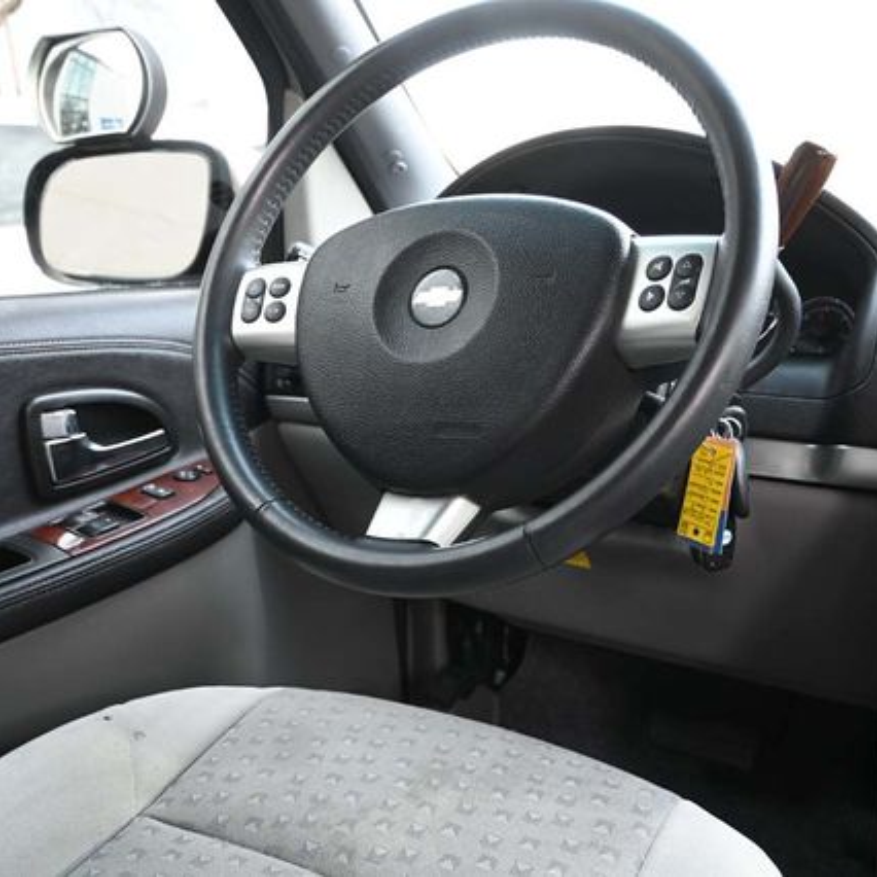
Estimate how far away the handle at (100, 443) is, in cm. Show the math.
Edges: (25, 454), (163, 413)
True span ≈ 12.0 cm
Span in pixels = √((163 − 25)² + (454 − 413)²) = 144 px
Focal length ≈ 990 px
Depth = focal length × true span / span in pixels = 990 × 12.0 / 144 = 82.5 cm
